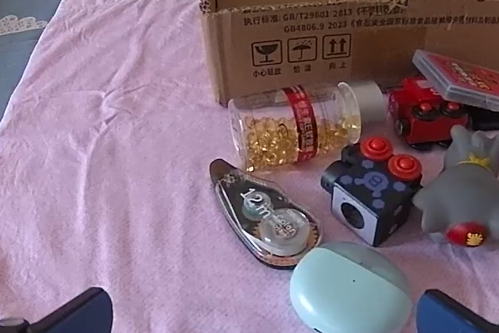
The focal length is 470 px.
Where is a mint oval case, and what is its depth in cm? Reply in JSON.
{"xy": [348, 294], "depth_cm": 20.8}
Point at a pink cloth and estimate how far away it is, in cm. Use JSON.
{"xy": [121, 162], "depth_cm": 30.4}
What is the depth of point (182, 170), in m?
0.297
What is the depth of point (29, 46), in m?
0.602
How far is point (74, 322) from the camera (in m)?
0.115
